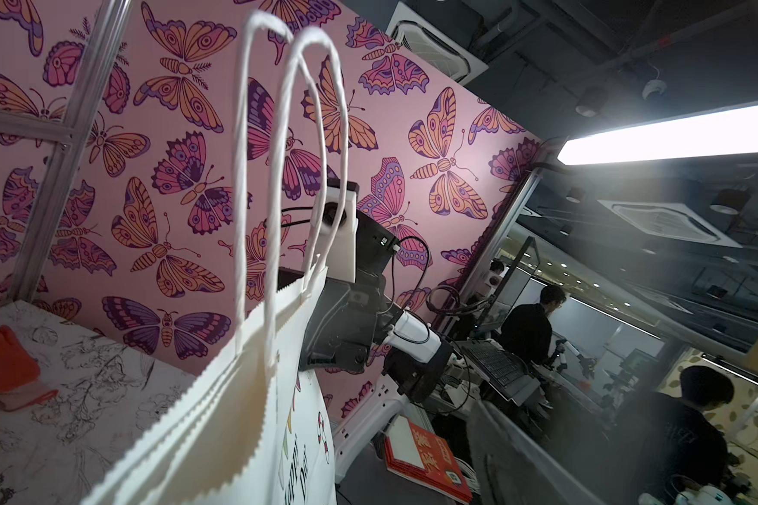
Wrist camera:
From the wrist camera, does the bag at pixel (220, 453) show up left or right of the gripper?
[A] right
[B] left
B

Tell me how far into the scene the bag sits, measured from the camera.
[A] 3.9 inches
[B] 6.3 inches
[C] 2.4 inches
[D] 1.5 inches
C

